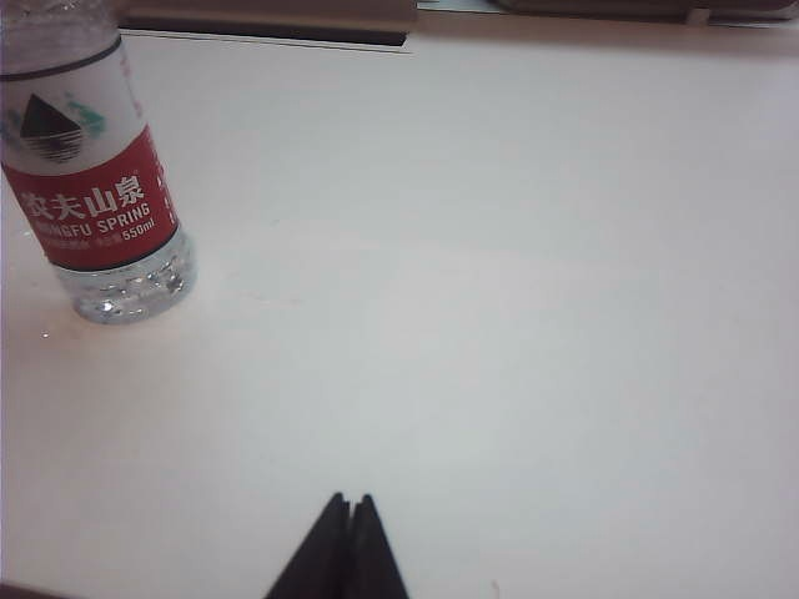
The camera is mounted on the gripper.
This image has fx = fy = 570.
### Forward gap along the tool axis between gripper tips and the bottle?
Something like 16.3 cm.

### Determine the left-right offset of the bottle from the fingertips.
12.8 cm left or so.

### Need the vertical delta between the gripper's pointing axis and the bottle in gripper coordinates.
Target offset 0.5 cm up.

